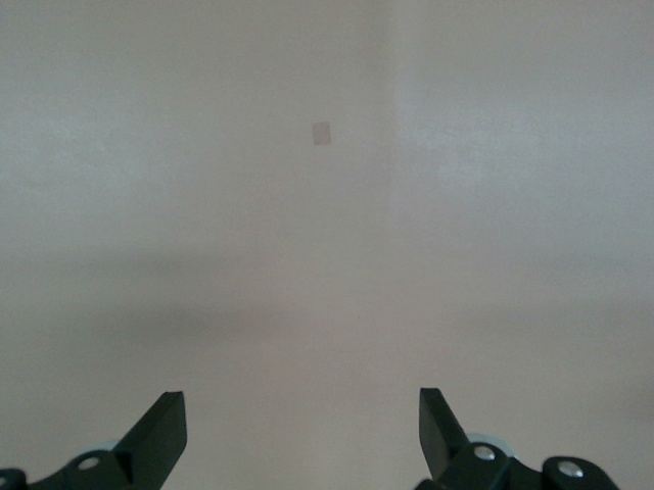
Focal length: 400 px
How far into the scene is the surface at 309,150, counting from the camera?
53.6 cm
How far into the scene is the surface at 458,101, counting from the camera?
53.3 cm
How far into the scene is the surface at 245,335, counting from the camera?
56.9 cm
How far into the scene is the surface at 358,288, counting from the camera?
56.4 cm
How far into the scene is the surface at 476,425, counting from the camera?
60.0 cm
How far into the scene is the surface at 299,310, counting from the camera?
56.6 cm
